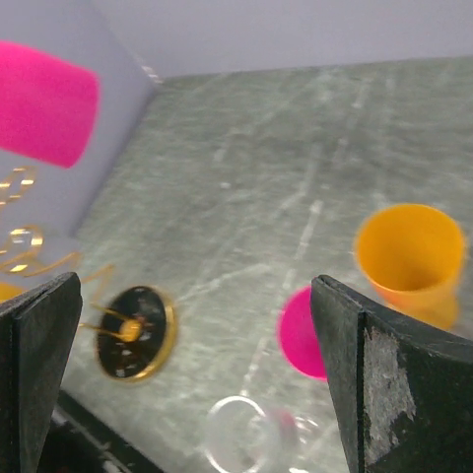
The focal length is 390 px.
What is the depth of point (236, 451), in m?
0.321
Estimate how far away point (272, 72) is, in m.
0.760
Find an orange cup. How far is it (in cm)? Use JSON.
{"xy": [410, 246], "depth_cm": 37.9}
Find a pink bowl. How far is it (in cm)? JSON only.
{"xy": [298, 342], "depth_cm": 36.2}
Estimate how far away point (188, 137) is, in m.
0.799
